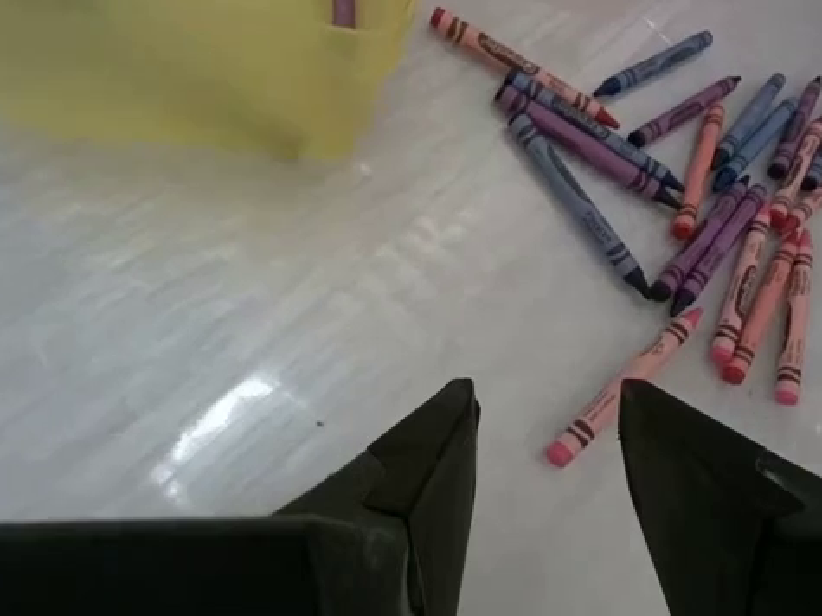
(1) Two claims: the blue crayon at <777, 120> is to the left of the pale pink crayon at <597, 417>, or the blue crayon at <777, 120> is to the right of the pale pink crayon at <597, 417>, from the camera's view. Which direction appears in the false claim: left or right?
Solution: Left
(2) From the camera's view, a person staring at the pale pink crayon at <597, 417> hears 'look at the blue crayon at <777, 120>'. Which way do they turn, right or left?
Solution: Right
(3) If you convert top-origin pixel y to y-up coordinates using y' = height - y, which has the larger y', the pale pink crayon at <597, 417> or the blue crayon at <777, 120>?
Solution: The blue crayon
(4) Which of the blue crayon at <777, 120> or the pale pink crayon at <597, 417> would a ball rolled straight from the camera at constant speed hit first, if aimed at each in turn?
Solution: The pale pink crayon
(5) If a portrait-mode effect kept the foreground crisp and blurred the background, which of the blue crayon at <777, 120> or the pale pink crayon at <597, 417> would end up blurrier?
Solution: The blue crayon
